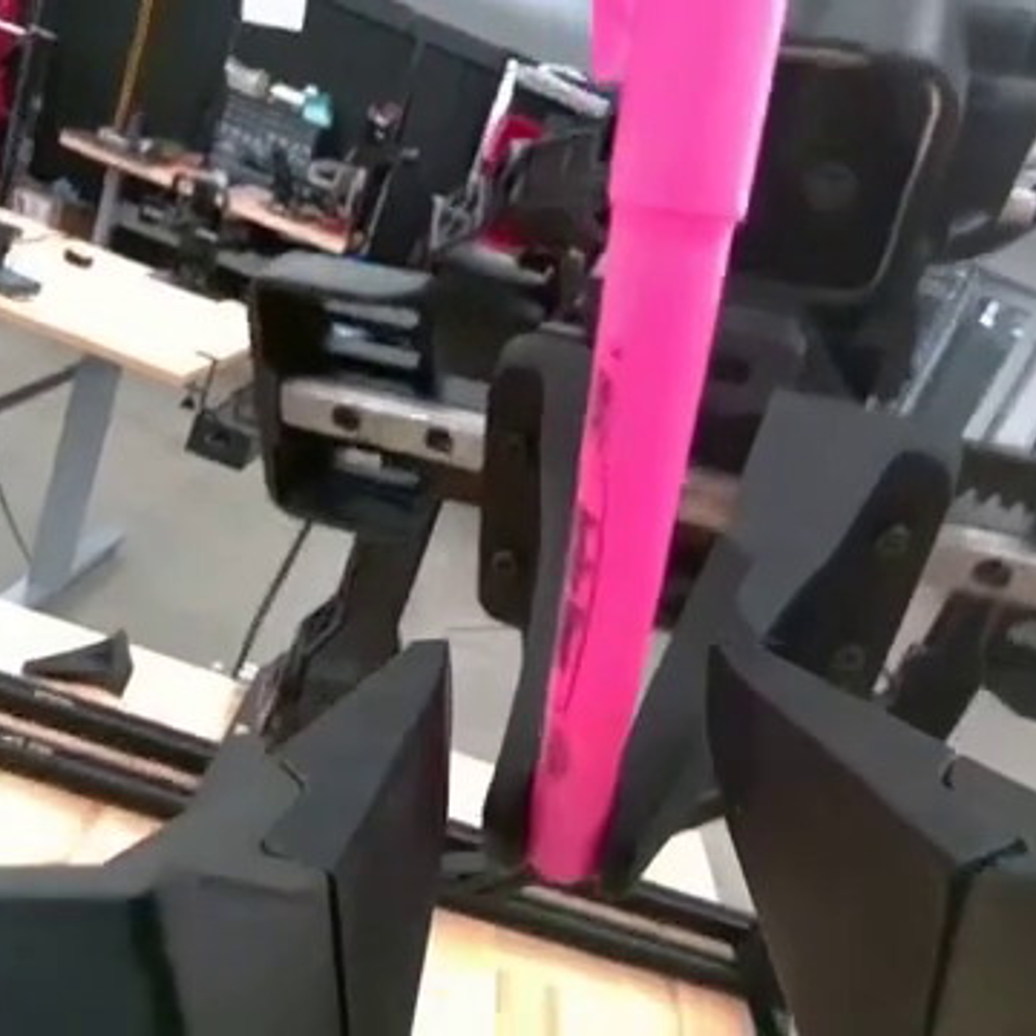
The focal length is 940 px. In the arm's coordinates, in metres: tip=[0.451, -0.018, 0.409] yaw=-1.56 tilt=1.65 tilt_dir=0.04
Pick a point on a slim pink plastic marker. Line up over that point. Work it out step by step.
Slim pink plastic marker: at (689, 47)
Spot straight below the gripper: (551, 768)
Gap right in the image: about -0.020 m, after correcting for the viewing angle (in raw pixels, the point is right of the landing spot)
Gap up in the image: about -0.020 m, after correcting for the viewing angle (in raw pixels, the point is above the landing spot)
Image right, in the arm's axes = (cos(yaw), sin(yaw)) = (cos(-1.56), sin(-1.56)) = (0.011, -1.000)
Image up, in the arm's axes = (-sin(yaw), cos(yaw)) = (1.000, 0.011)
Move = gap right * image right + gap up * image up = -0.020 * (0.011, -1.000) + (-0.020) * (1.000, 0.011) = (-0.020, 0.020) m
Target = tip + move = (0.451, -0.018) + (-0.020, 0.020) = (0.431, 0.002) m
Distance to move = sqrt((-0.020)^2 + 0.020^2) = 0.028 m
Already lined up (within 0.02 m)? 0.028 >= 0.02, so no
